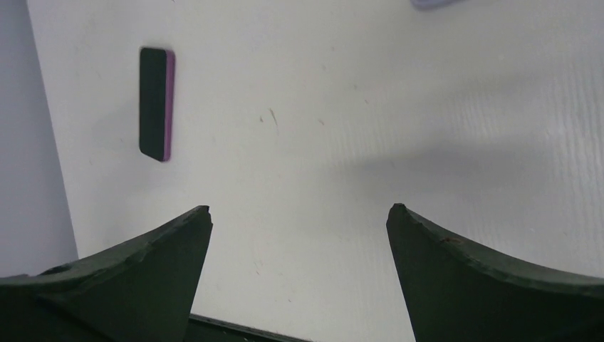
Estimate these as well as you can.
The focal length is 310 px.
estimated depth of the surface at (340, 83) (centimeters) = 26.0
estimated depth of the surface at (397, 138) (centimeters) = 23.8
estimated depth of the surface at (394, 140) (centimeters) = 24.0
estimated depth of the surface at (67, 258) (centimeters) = 69.5
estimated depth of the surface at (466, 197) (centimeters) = 21.5
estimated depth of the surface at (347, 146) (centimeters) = 26.4
